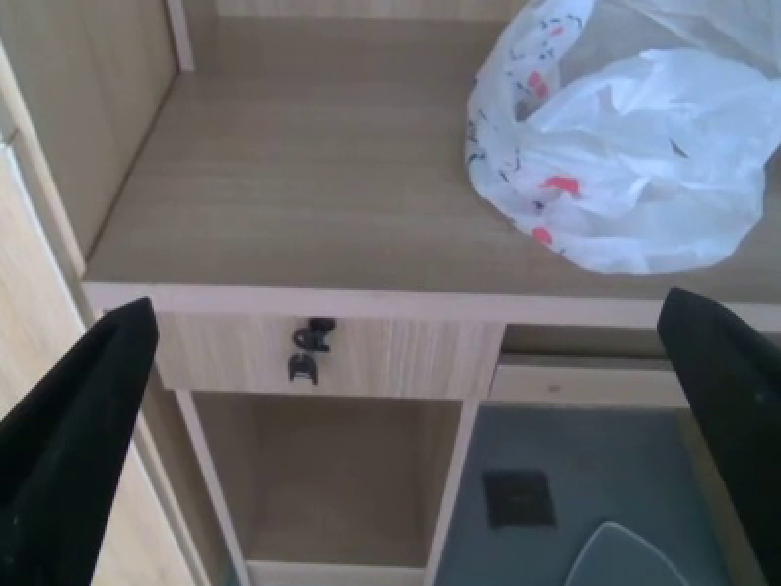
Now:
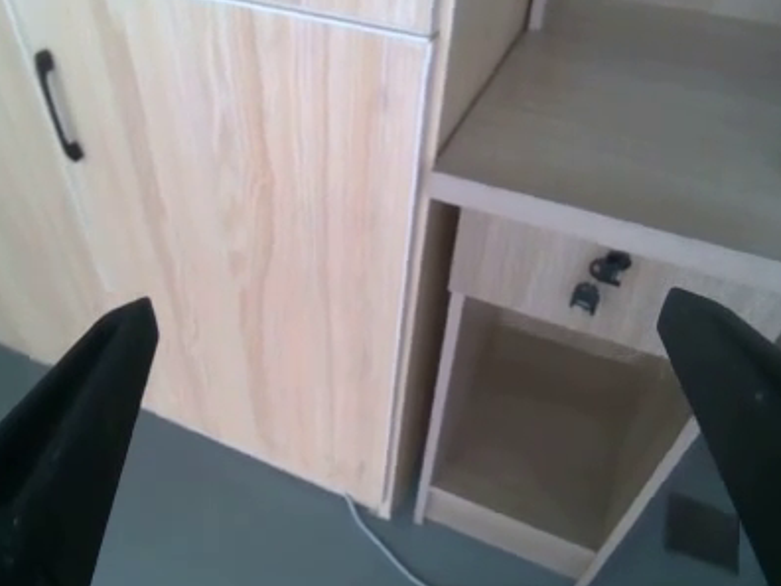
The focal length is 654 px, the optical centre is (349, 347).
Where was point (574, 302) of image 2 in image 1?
[294, 375]
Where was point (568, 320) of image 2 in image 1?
[300, 389]
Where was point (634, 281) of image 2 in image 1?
[345, 341]
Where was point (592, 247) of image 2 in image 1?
[290, 319]
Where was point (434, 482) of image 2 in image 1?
[248, 556]
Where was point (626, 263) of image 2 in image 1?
[329, 326]
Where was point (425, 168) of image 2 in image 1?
[74, 279]
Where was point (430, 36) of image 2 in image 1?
[6, 139]
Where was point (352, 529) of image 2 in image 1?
out of view
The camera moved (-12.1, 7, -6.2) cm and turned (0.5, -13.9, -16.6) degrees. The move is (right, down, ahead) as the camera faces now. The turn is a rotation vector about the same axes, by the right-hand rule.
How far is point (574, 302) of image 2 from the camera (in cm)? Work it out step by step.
Match in image 1: (294, 375)
Lens distortion: small
Without the rotation = (294, 375) rotated by (-0.5, 13.9, 16.6) degrees = (445, 387)
Disparity in x = 445 − 574 = -129 px
Pixels from centre = 445 − 349 = 96 px
Depth = (focal length × move right − pixels from centre × move ahead) ÷ disparity = (654 × (-12.1) − 96 × (-6.2)) ÷ (-129) = (-7913.4 − (-595.2)) ÷ (-129) = -7318.2 ÷ (-129) = 56.7 cm
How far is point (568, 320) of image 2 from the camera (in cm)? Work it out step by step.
Match in image 1: (300, 389)
Lens distortion: small
Without the rotation = (300, 389) rotated by (-0.5, 13.9, 16.6) degrees = (447, 402)
Disparity in x = 447 − 568 = -121 px
Pixels from centre = 447 − 349 = 98 px
Depth = (focal length × move right − pixels from centre × move ahead) ÷ disparity = (654 × (-12.1) − 98 × (-6.2)) ÷ (-121) = (-7913.4 − (-607.6)) ÷ (-121) = -7305.8 ÷ (-121) = 60.4 cm
